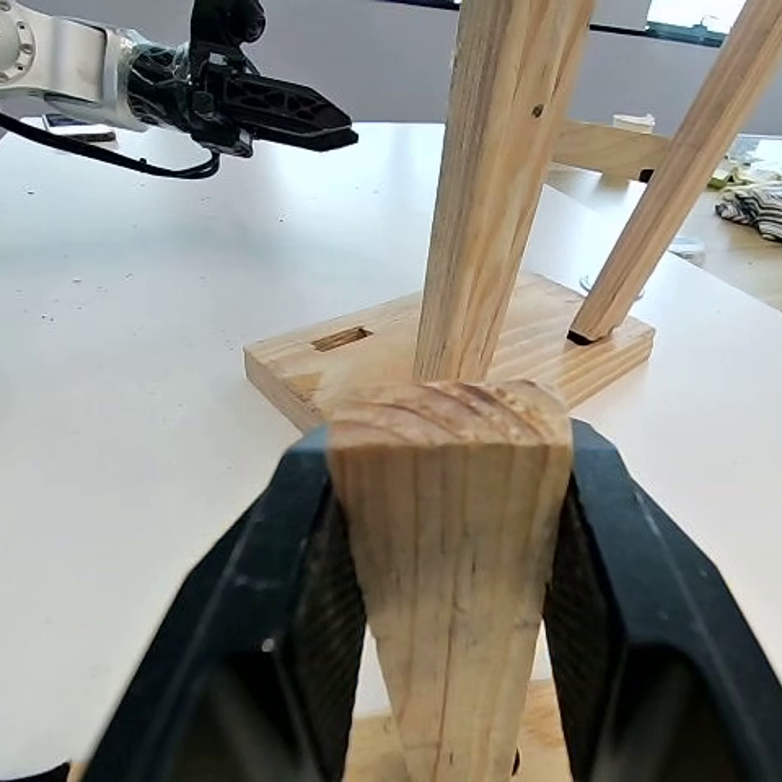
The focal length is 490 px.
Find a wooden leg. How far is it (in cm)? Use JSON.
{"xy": [717, 131], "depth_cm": 23.5}
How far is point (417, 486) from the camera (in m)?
0.068
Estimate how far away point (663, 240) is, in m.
0.273
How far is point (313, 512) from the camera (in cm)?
6.3
